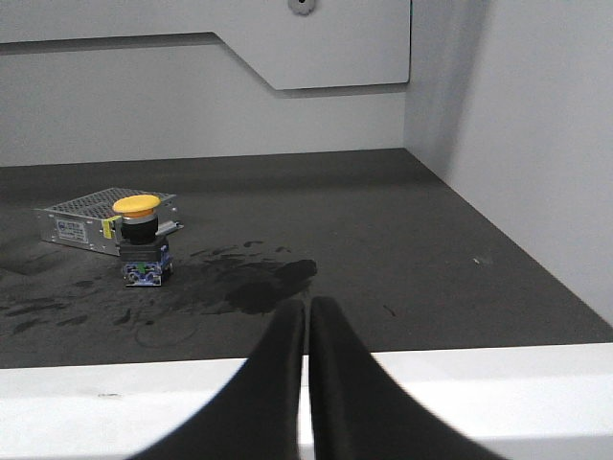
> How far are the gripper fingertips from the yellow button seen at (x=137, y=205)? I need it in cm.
31.7
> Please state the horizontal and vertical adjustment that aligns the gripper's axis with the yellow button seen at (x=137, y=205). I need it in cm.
left: 13.9, down: 6.5
